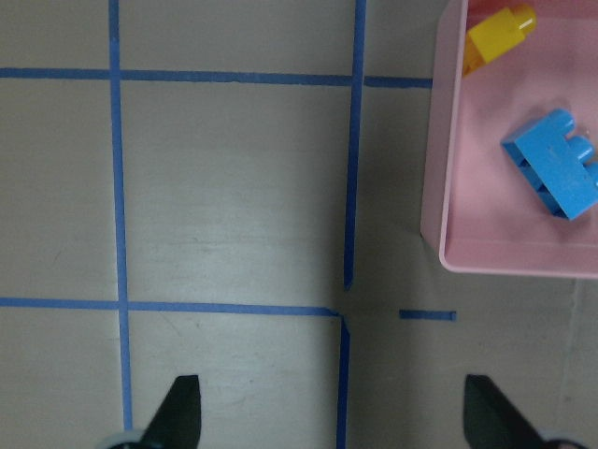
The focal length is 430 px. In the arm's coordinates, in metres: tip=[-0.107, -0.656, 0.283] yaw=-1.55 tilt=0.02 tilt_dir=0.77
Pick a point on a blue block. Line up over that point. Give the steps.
Blue block: at (551, 159)
Going straight down, the gripper lands at: (319, 253)
Error right in the picture ~ 0.213 m
Error up in the picture ~ 0.091 m
Picture right, in the arm's axes = (cos(yaw), sin(yaw)) = (cos(-1.55), sin(-1.55)) = (0.021, -1.000)
Picture up, in the arm's axes = (-sin(yaw), cos(yaw)) = (1.000, 0.021)
Move = error right * picture right + error up * picture up = 0.213 * (0.021, -1.000) + 0.091 * (1.000, 0.021) = (0.095, -0.211) m
New position = tip + move = (-0.107, -0.656) + (0.095, -0.211) = (-0.012, -0.867) m
Length of the move = sqrt(0.095**2 + (-0.211)**2) = 0.231 m
Lined up to begin with (within 0.02 m)? 0.231 >= 0.02, so no
